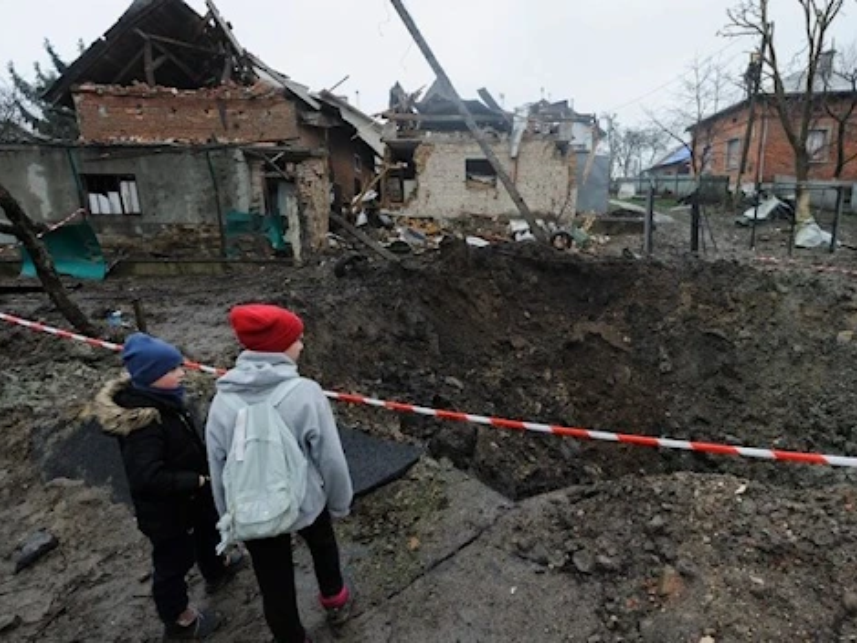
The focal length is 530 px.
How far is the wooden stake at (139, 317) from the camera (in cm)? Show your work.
Edge pixels: (134, 298), (142, 332)
True size ≈ 35.5 cm
Apparent size = √((142 − 134)² + (332 − 298)²) = 35 px
Distance = focal length × true size / apparent size = 530 × 35.5 / 35 = 537.6 cm
